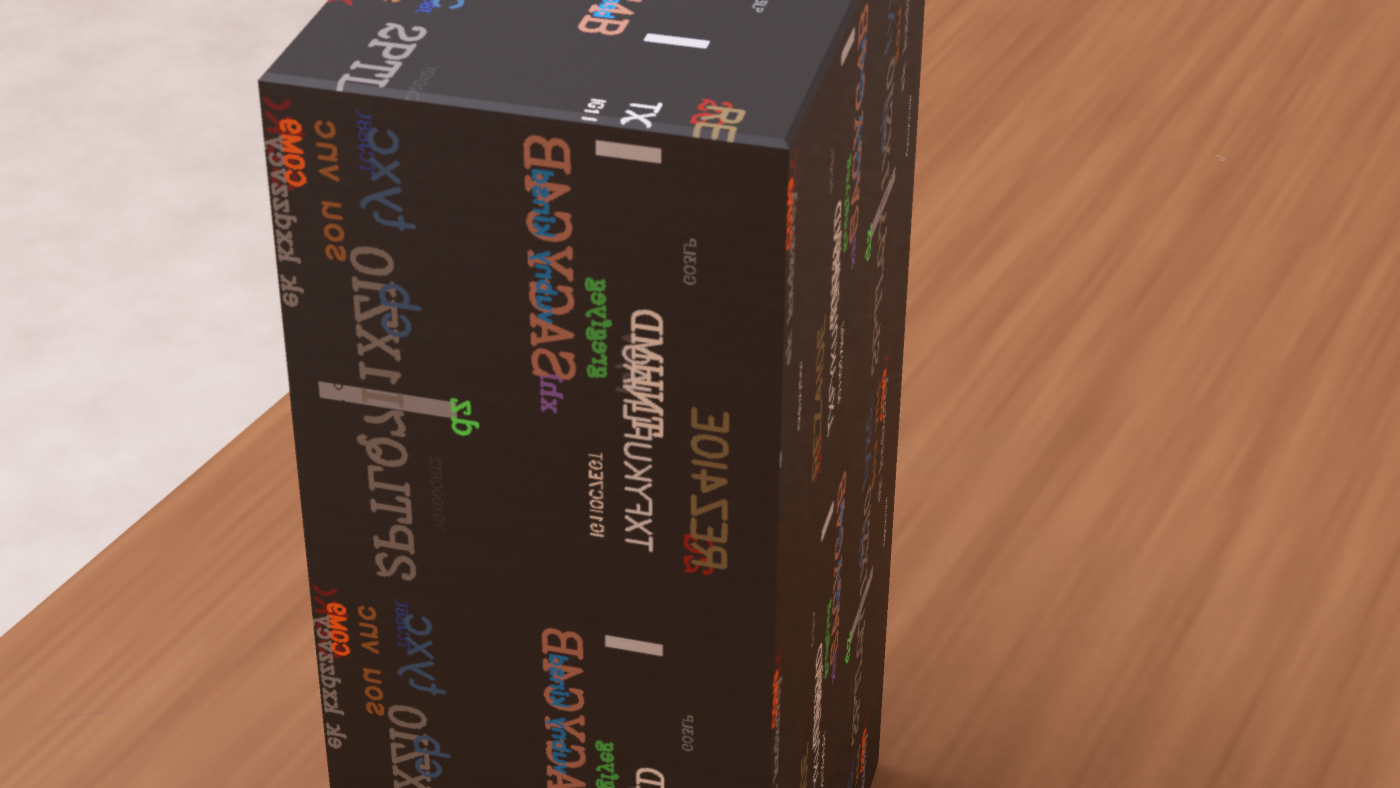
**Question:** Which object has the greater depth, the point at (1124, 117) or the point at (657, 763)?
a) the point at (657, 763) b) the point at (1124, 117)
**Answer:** b)

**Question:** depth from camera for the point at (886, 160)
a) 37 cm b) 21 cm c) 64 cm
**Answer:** a)

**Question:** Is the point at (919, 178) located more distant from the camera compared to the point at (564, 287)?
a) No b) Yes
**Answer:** b)

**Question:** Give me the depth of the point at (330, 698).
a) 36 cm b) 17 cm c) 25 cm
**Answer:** a)

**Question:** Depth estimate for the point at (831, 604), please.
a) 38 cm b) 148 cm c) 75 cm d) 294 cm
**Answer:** a)

